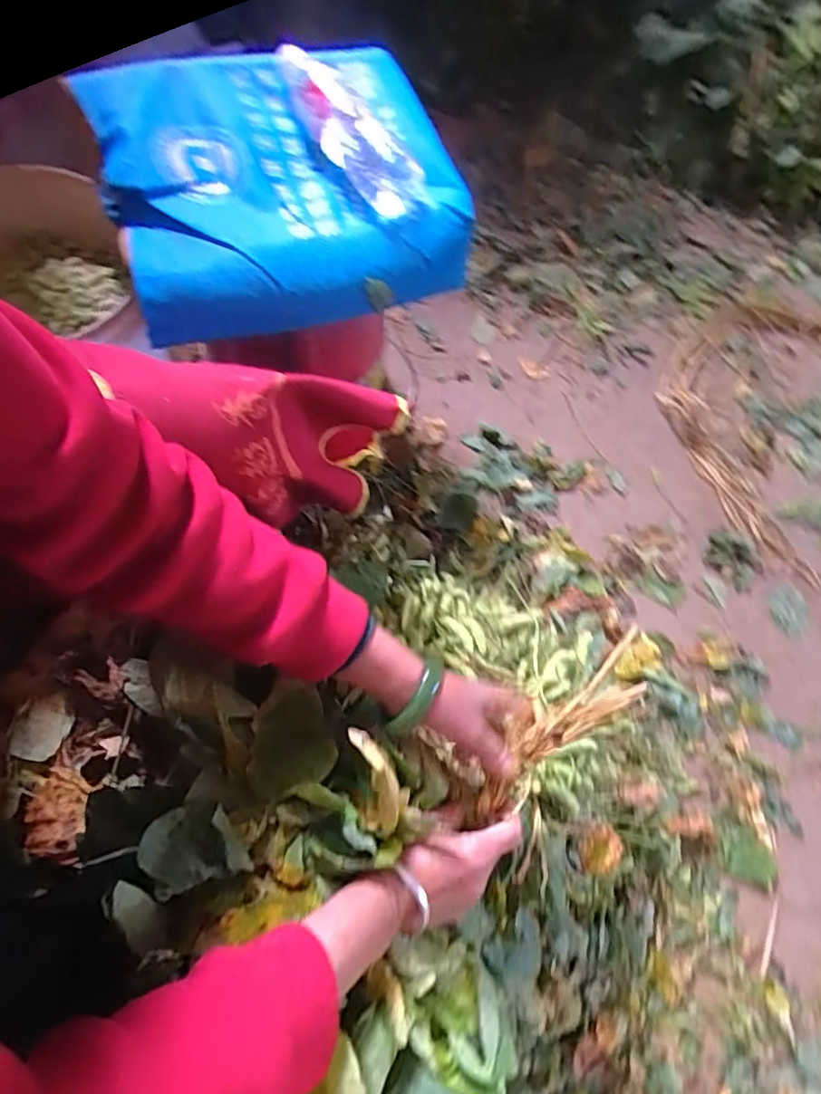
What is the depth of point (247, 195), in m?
0.569
